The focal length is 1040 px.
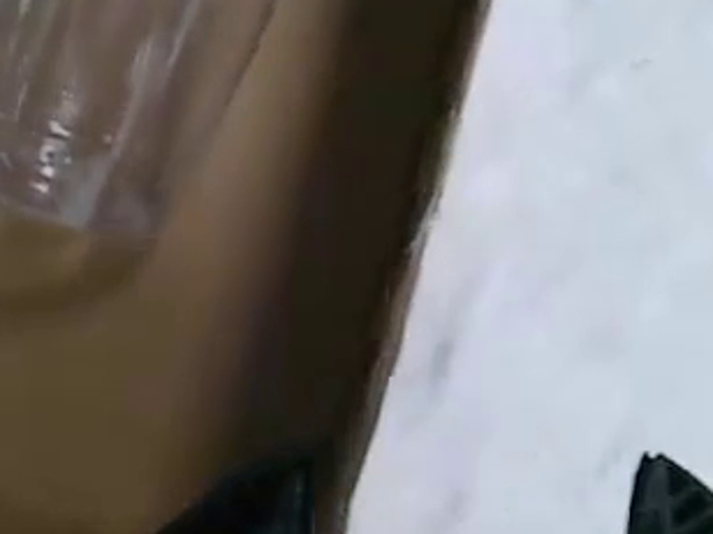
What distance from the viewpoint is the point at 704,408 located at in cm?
18.7

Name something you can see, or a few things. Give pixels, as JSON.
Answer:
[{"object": "leaning bottle", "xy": [91, 31]}]

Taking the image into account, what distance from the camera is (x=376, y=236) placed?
0.200 meters

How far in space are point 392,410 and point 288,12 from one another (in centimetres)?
7.9

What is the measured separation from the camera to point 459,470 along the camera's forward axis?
187 mm

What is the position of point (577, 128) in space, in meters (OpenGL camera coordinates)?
(0.042, 0.026, -0.199)

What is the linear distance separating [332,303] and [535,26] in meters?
0.066

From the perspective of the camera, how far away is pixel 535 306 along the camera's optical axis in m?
0.193

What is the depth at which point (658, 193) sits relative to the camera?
0.643 feet

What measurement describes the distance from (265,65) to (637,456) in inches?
4.02

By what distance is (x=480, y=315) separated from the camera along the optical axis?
0.633 ft

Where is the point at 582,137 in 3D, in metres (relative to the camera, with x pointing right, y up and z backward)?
(0.043, 0.024, -0.199)

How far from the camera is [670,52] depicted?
7.93 inches

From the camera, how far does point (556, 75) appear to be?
7.94 inches

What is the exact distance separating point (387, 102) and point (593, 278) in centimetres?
5.2
